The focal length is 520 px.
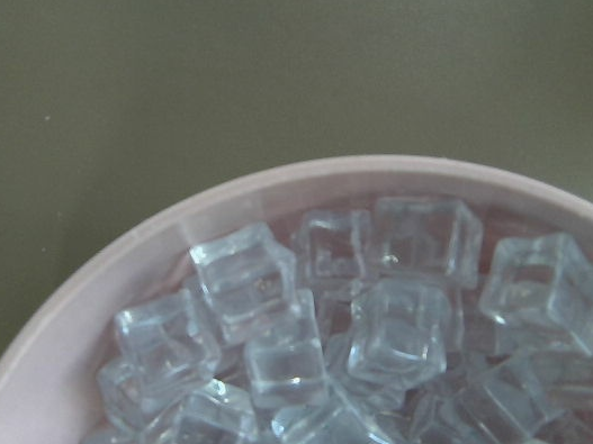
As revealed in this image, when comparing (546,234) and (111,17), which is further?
(111,17)

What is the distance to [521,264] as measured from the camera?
13.0 centimetres

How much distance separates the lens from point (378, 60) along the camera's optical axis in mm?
212

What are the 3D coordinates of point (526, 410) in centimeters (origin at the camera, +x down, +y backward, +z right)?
(5.2, -14.3, 6.3)

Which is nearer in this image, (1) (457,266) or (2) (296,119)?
(1) (457,266)

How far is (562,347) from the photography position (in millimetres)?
135

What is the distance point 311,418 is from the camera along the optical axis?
0.151 meters

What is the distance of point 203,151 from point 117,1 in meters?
0.073

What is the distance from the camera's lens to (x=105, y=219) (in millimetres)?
214

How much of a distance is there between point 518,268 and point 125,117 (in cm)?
16.1

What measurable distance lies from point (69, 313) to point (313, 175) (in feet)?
0.215

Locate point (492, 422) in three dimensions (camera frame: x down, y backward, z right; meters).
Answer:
(0.056, -0.147, 0.055)

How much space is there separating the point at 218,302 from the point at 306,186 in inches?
1.86

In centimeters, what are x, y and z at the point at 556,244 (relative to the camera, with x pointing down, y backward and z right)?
(0.5, -12.4, 6.2)

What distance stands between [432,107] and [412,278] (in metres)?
0.098

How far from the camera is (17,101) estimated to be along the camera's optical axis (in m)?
0.215

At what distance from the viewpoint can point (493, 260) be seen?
13.3 centimetres

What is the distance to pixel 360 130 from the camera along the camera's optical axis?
21.2 cm

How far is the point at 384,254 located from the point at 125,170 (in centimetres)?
12.4

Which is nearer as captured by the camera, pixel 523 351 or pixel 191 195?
pixel 523 351

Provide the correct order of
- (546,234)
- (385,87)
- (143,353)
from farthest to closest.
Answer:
(385,87), (143,353), (546,234)

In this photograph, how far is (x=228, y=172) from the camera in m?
0.213

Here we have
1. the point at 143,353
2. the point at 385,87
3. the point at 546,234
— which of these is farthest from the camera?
the point at 385,87
